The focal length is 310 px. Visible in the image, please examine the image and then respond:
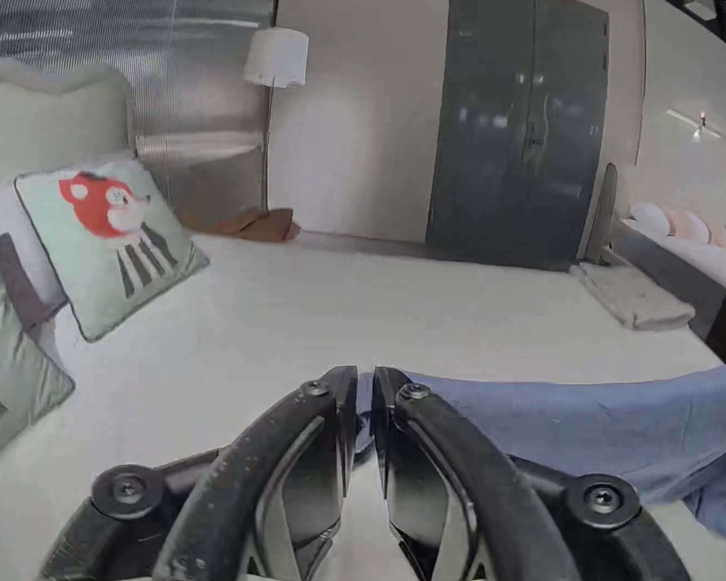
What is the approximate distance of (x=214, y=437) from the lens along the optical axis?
0.369 metres

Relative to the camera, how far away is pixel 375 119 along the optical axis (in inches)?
82.98

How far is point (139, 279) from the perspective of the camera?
58.0cm

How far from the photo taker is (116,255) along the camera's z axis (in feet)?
1.776

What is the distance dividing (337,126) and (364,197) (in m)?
0.606

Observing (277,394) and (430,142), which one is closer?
(277,394)

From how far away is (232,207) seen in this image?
195.1 cm

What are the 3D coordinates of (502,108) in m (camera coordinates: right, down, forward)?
(1.077, -1.359, 1.936)

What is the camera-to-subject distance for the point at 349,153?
2.256 m

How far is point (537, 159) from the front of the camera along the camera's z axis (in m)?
2.081

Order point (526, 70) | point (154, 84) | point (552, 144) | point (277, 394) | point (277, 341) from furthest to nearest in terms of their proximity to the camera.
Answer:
point (552, 144) → point (526, 70) → point (154, 84) → point (277, 341) → point (277, 394)

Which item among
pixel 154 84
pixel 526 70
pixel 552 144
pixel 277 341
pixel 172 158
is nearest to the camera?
pixel 277 341

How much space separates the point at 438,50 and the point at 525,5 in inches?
34.45

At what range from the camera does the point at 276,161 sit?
234.1cm

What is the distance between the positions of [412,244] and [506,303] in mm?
1858

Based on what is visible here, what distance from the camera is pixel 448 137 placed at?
6.917 feet

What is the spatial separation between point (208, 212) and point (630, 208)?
10.319 feet

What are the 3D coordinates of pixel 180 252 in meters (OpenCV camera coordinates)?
(-0.465, -0.082, 0.708)

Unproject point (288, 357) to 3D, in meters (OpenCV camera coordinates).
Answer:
(-0.128, 0.119, 0.529)

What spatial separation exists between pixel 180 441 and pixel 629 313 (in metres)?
0.966

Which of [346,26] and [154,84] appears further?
[346,26]

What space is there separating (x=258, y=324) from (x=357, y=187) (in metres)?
1.989

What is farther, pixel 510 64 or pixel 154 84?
pixel 510 64
